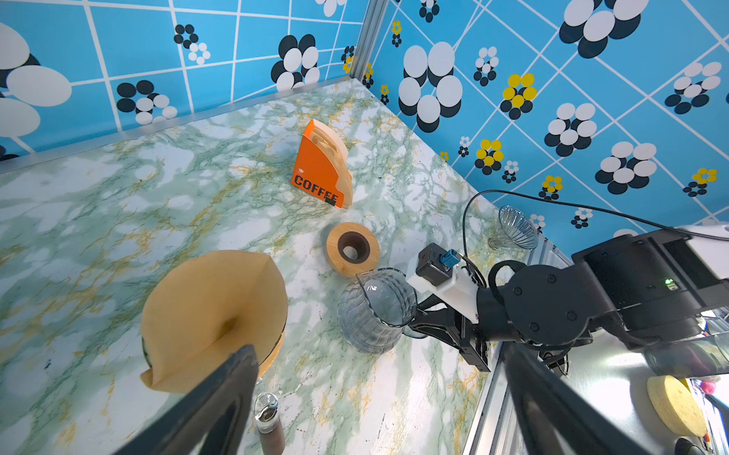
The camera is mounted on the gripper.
What horizontal-and-vertical displacement aligns the gripper with the small vial at (270, 421)? -> 9.9 cm left, then 17.7 cm down
side-to-side offset of the brown paper coffee filter at (213, 315) from fingertips -> 14.8 cm left
Is the orange COFFEE filter holder at (315, 165) positioned less than 30 cm from the arm's fingertips? -> Nope
Given the gripper's current pointing direction, how far ahead of the fingertips is the brown paper coffee filter at (213, 315)? -> 10.5 cm
If the end effector travels 11 cm straight along where it's pointed, does it stop short of the small vial at (270, 421)? -> Nope
